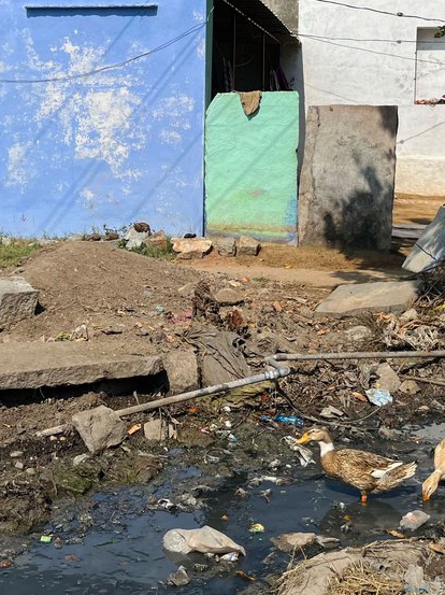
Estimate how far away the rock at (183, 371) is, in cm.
652.7
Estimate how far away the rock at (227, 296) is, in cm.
807.0
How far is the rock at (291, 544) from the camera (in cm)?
477.7
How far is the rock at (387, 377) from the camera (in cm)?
709.4
